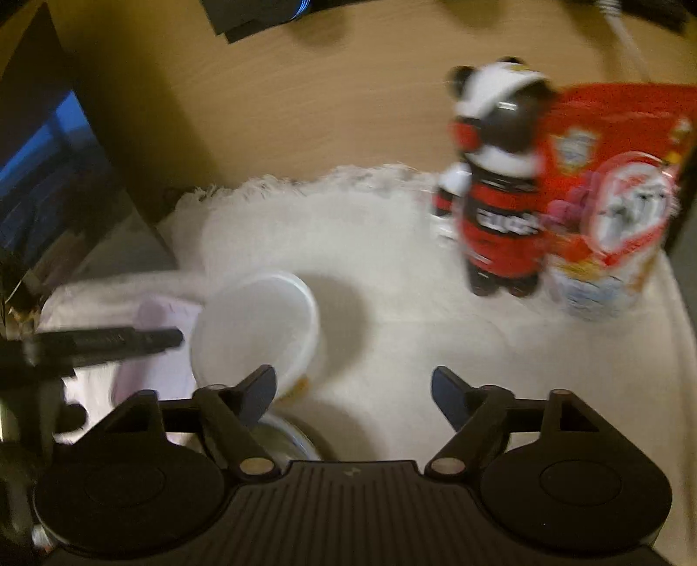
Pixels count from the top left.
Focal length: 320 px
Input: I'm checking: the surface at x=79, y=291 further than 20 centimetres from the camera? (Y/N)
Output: Y
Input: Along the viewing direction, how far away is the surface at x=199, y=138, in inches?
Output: 14.5
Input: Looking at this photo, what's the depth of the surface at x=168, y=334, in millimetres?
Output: 239
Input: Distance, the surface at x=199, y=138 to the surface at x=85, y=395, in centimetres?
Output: 45.0
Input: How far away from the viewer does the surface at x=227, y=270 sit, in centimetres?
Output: 41.6
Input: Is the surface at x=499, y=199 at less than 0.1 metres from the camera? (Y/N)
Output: N
